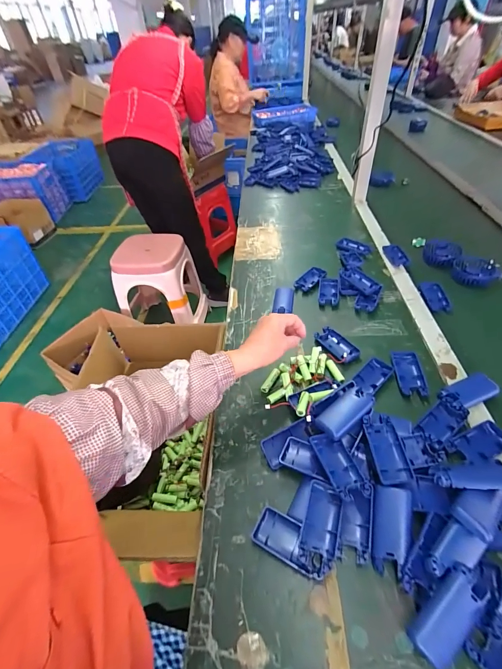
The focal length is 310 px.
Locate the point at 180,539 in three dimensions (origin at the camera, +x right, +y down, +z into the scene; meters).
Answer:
(-0.124, 0.360, 0.551)

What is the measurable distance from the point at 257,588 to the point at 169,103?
1.71 meters

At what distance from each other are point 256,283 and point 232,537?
56.2cm

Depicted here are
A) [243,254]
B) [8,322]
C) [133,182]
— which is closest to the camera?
[243,254]

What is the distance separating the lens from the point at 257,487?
1.460 feet

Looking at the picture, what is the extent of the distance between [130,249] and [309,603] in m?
1.50

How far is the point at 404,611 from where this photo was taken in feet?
1.11

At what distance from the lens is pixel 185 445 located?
737mm

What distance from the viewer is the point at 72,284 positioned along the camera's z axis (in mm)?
2361

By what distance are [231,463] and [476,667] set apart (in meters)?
0.33

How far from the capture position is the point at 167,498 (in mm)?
628

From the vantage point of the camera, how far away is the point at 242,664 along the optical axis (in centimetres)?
32.5

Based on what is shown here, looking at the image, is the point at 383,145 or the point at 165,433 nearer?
the point at 165,433

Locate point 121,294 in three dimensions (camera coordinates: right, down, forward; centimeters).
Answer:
(-64.1, -19.8, 155.3)

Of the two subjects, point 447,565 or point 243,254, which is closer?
point 447,565

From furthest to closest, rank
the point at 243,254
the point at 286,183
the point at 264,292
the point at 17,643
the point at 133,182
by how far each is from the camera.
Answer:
the point at 133,182 > the point at 286,183 > the point at 243,254 > the point at 264,292 > the point at 17,643

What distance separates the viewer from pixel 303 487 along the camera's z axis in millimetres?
426

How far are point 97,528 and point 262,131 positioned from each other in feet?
7.37

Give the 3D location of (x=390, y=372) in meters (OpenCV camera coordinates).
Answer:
(0.247, 0.069, 0.560)

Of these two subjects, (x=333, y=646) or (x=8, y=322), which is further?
(x=8, y=322)

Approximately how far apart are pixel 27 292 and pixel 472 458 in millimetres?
2527

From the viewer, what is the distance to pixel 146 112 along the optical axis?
133.0cm

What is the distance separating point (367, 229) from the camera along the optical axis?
99.0 centimetres
